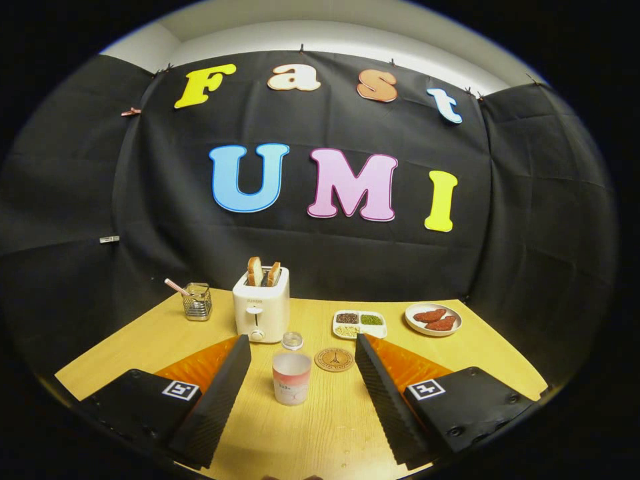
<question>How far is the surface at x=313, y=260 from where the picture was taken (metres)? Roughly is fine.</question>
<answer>0.86 metres</answer>
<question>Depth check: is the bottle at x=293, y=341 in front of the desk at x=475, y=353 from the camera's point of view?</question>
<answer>yes</answer>
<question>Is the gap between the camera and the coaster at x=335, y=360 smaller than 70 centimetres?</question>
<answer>yes</answer>
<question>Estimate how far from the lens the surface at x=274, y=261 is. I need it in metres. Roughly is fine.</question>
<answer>0.85 metres</answer>
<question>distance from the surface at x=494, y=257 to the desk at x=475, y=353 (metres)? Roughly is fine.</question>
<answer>0.77 metres</answer>
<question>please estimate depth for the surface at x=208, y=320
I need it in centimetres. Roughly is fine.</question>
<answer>54 centimetres</answer>
